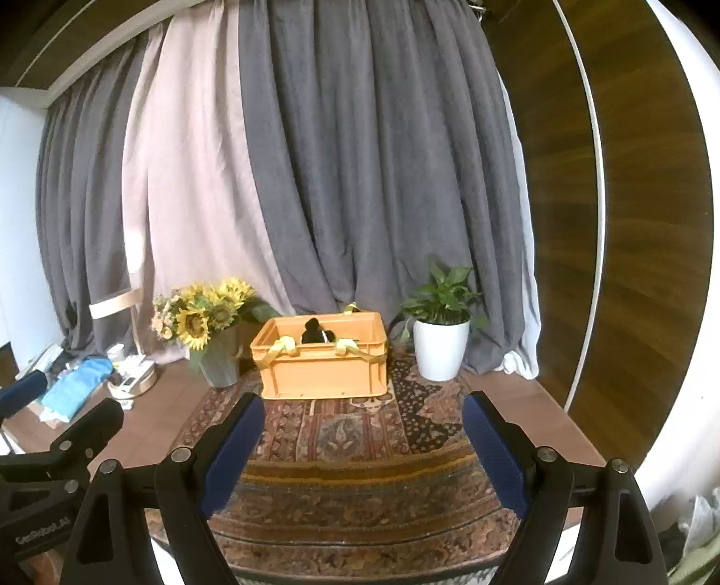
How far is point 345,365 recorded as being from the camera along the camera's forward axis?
59.8 cm

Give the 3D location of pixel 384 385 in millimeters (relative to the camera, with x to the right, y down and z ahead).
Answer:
(57, 212, 636)

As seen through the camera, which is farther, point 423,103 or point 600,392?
point 423,103

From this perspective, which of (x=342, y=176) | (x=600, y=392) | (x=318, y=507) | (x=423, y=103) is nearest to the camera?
(x=318, y=507)

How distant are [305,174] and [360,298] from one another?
354 mm

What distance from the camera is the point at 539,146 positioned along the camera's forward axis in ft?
1.724

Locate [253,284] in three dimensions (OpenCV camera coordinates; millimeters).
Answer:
(-294, -26, 762)

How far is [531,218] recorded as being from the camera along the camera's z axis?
2.016 ft

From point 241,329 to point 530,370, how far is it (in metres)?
0.760

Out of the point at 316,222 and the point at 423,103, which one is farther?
the point at 316,222

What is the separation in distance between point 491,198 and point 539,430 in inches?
20.10

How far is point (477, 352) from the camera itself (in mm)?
689

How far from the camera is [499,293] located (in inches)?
24.11

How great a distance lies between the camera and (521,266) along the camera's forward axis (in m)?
0.605

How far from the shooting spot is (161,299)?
1.910 feet

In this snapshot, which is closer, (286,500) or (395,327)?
(286,500)

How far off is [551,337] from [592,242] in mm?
254

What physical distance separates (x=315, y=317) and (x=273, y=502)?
447 mm

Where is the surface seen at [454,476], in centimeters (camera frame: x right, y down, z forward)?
(15.5, 29.5, 38.0)

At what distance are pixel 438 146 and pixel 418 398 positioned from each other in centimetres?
58.5

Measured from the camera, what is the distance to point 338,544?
10.80 inches

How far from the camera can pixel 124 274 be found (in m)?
0.747

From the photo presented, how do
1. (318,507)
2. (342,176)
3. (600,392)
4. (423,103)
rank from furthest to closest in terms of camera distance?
(342,176), (423,103), (600,392), (318,507)
